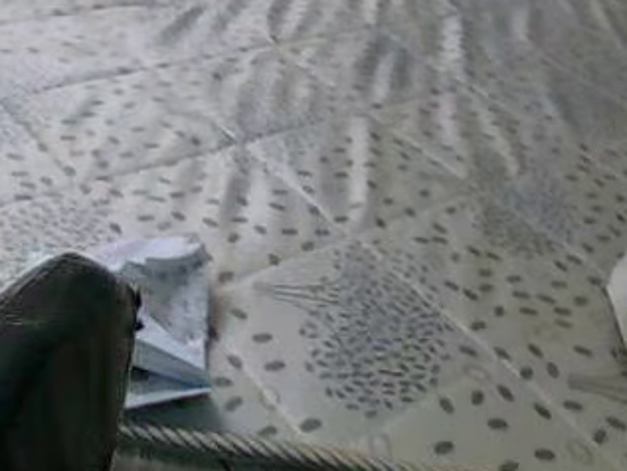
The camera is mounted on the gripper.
**i need the depth for the spot at pixel (244, 141)
Give it in m. Answer in a sentence.**
The camera is 0.482 m from the spot at pixel (244, 141).

**Between the spot at pixel (119, 46) and the spot at pixel (321, 250), what's closest to the camera? Answer in a sentence.**
The spot at pixel (321, 250) is closer to the camera.

**quick q: the spot at pixel (277, 78) under 0.2 m from the cam? Yes or no?**
No

